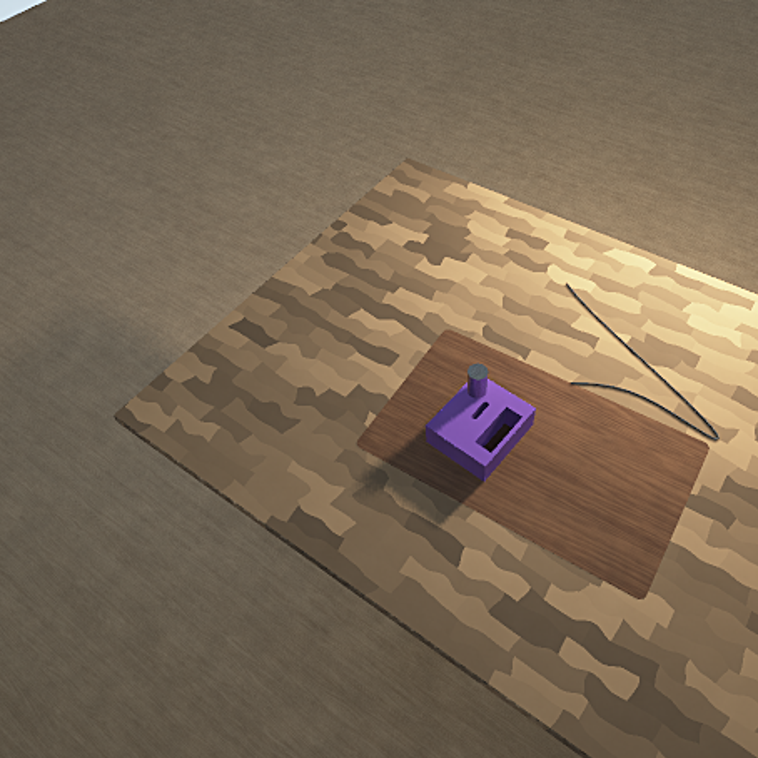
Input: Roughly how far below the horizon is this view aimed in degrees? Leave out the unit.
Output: 53
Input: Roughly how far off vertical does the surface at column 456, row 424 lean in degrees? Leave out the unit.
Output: 90
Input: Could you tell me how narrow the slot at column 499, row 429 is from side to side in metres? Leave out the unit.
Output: 0.03
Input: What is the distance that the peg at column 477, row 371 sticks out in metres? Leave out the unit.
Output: 0.05
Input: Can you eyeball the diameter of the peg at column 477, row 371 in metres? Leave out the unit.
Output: 0.03
